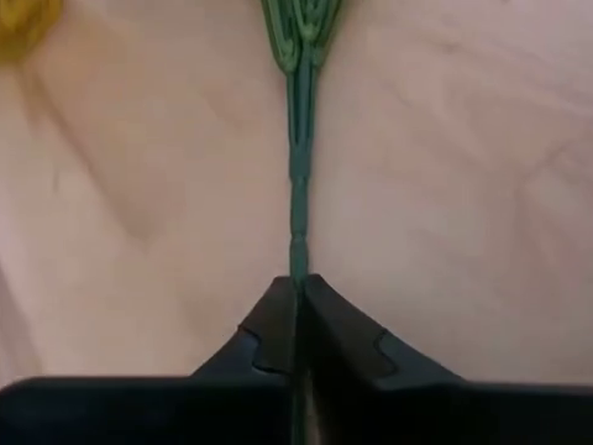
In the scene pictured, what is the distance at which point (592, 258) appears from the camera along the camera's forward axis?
10.0 cm

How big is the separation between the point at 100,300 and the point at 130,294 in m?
0.01

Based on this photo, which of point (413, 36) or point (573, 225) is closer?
point (573, 225)

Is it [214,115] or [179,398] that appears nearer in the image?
[179,398]

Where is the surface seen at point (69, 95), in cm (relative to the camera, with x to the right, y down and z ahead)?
(-9.1, -5.1, 15.3)

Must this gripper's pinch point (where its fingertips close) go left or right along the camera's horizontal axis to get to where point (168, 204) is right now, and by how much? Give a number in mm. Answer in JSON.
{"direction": "left", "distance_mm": 44}

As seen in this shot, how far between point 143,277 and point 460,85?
0.11 meters

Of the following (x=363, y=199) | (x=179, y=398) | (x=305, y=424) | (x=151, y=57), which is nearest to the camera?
(x=179, y=398)

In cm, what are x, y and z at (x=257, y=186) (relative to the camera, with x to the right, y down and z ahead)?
(-1.2, -1.1, 12.3)

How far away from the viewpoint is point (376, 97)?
0.13 metres

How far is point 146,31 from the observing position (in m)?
0.16

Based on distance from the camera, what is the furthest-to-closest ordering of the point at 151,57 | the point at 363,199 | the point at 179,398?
the point at 151,57, the point at 363,199, the point at 179,398

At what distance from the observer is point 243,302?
0.11m

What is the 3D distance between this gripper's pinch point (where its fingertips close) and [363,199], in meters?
0.03

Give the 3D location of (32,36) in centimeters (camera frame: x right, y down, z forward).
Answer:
(-11.5, -8.1, 16.5)

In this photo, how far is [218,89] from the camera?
13.9 cm

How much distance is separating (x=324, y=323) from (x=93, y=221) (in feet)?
0.30

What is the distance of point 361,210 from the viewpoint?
0.376ft

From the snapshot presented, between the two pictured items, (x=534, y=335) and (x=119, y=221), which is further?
(x=119, y=221)

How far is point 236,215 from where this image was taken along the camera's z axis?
0.12 m

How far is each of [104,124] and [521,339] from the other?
0.15 metres

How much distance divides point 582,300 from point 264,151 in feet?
0.30

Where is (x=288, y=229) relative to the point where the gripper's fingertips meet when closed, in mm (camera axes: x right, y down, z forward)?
(-4, -17, 7)

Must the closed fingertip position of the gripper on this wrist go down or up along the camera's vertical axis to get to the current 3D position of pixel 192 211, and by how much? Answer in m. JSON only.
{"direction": "up", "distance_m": 0.022}

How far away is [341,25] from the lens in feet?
0.45

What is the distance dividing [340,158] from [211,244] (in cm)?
4.6

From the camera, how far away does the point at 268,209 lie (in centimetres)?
12.0
